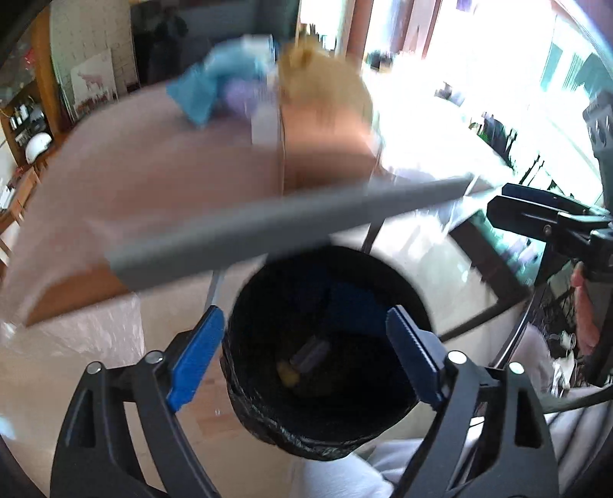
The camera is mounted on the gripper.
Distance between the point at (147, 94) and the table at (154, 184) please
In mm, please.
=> 350 mm.
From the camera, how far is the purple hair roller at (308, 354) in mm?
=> 354 mm.
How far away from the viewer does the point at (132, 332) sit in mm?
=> 351 mm.
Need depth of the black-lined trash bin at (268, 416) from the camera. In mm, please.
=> 185 mm.
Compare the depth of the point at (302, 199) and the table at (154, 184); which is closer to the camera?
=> The point at (302, 199).
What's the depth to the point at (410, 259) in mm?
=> 1172 mm.
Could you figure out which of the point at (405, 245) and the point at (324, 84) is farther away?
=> The point at (405, 245).
